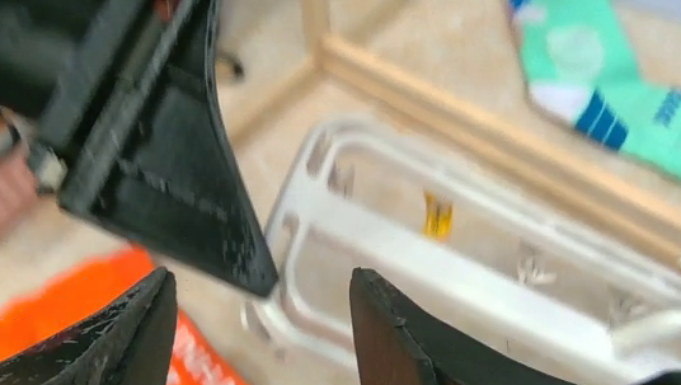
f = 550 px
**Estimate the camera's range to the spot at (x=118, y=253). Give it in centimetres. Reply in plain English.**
The distance from the camera to the spot at (x=118, y=253) is 40.8 cm.

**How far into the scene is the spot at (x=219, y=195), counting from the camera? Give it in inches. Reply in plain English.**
The spot at (x=219, y=195) is at a depth of 8.1 in.

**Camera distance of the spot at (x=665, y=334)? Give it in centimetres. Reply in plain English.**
The spot at (x=665, y=334) lies at roughly 23.3 cm from the camera.

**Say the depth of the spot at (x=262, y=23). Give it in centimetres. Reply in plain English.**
The distance between the lens and the spot at (x=262, y=23) is 58.8 cm.

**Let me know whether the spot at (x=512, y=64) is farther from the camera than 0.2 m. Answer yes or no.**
yes

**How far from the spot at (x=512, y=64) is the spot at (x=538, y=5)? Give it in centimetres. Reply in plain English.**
As the crow flies, the spot at (x=538, y=5) to the spot at (x=512, y=64) is 6.4 cm.

